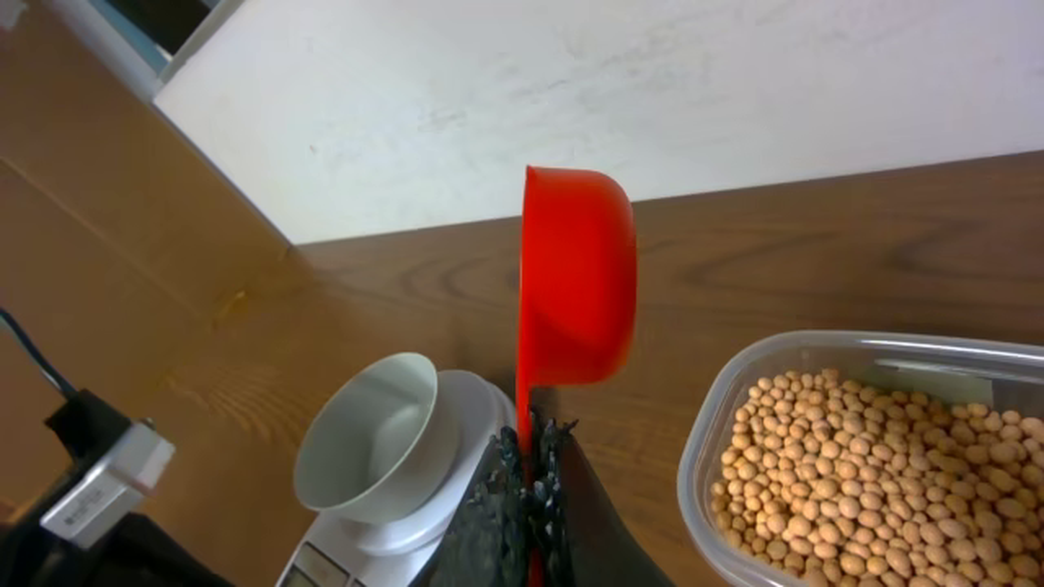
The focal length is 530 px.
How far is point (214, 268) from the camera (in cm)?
100.6
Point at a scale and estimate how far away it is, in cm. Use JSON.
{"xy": [353, 553], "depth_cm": 36.1}
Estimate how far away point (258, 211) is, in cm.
105.6
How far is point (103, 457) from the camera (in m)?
0.234
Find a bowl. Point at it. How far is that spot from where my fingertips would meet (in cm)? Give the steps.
Where the fingertips would meet: at (515, 485), depth ≈ 9.5 cm
Bowl: at (382, 439), depth ≈ 40.2 cm
Forward = object depth - fingertip depth = 40.2 - 9.5 = 30.7 cm
Right of the fingertips ≈ -10.2 cm
Down from the fingertips ≈ 7.8 cm
Straight-line distance = sqrt(forward^2 + right^2 + down^2) = sqrt(30.7^2 + (-10.2)^2 + 7.8^2) = 33.3 cm
